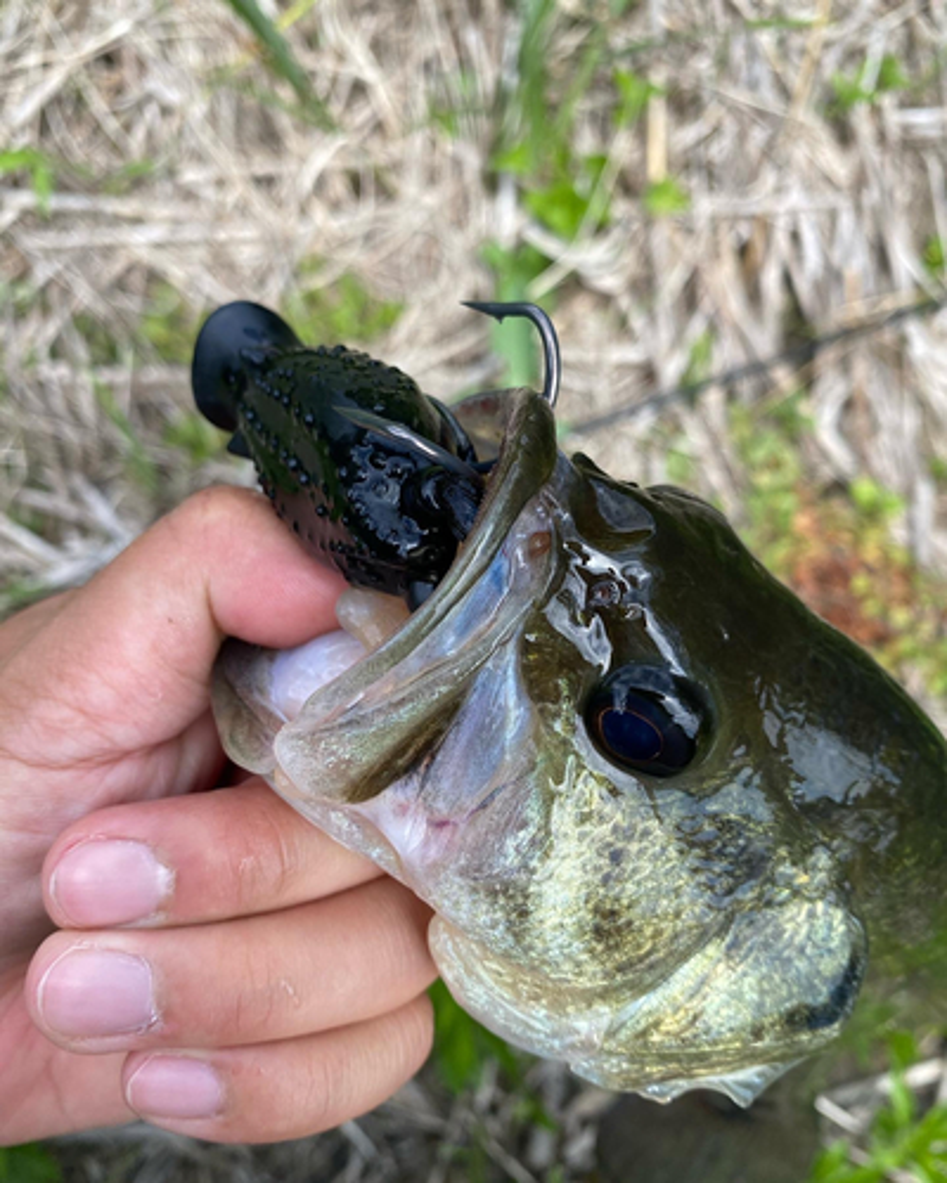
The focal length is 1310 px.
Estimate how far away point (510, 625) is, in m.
0.15
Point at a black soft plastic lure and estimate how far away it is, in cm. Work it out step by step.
Pixel: (349, 443)
Endpoints: (202, 334), (467, 533)
Span in pixels = √((467 − 202)² + (533 − 334)²) = 331 px
True span ≈ 3.9 cm
Depth = focal length × true span ÷ span in pixels = 1310 × 3.9 ÷ 331 = 15.4 cm
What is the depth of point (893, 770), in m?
0.17
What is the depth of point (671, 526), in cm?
15.6
